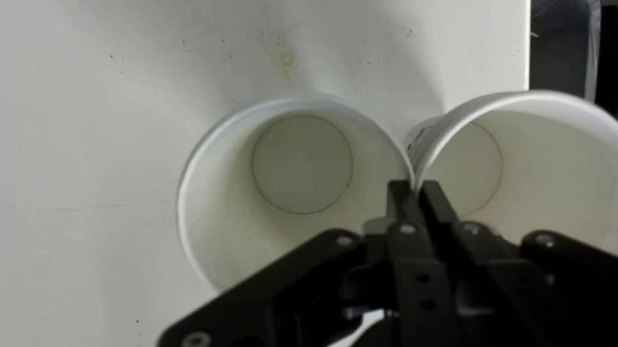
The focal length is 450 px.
1. What distance separates pixel x=174, y=128 from the camera? Round it.
roughly 0.32 metres
2. What distance separates pixel x=557, y=151 from the camera? Round it.
roughly 0.19 metres
3. What distance separates pixel x=52, y=157 from the camera? Round it.
roughly 0.32 metres
4. What distance separates pixel x=77, y=229 from the camera? Round it.
roughly 0.33 metres
5. What distance separates pixel x=42, y=175 from the camera? Round it.
roughly 0.32 metres
